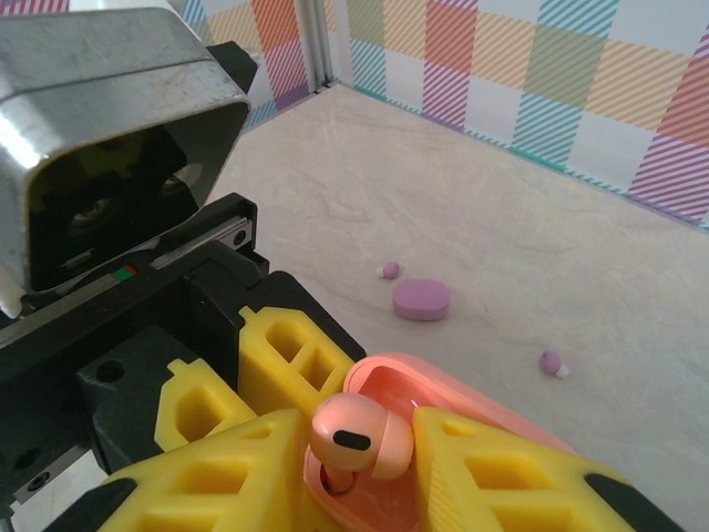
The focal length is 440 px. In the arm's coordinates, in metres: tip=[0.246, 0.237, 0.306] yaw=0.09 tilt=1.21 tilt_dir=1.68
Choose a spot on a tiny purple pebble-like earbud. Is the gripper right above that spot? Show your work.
Tiny purple pebble-like earbud: at (550, 362)
Spot straight below the gripper: (356, 431)
Gap right in the image ≈ 0.163 m
Gap up in the image ≈ 0.173 m
Image right, in the arm's axes = (cos(yaw), sin(yaw)) = (cos(0.09), sin(0.09)) = (0.996, 0.090)
Image up, in the arm's axes = (-sin(yaw), cos(yaw)) = (-0.090, 0.996)
Move = gap right · image right + gap up · image up = 0.163 · (0.996, 0.090) + 0.173 · (-0.090, 0.996) = (0.147, 0.187) m
New position = tip + move = (0.246, 0.237) + (0.147, 0.187) = (0.393, 0.424) m
Distance to move = √(0.147² + 0.187²) = 0.238 m
Lined up (within 0.02 m)? 0.238 ≥ 0.02, so no
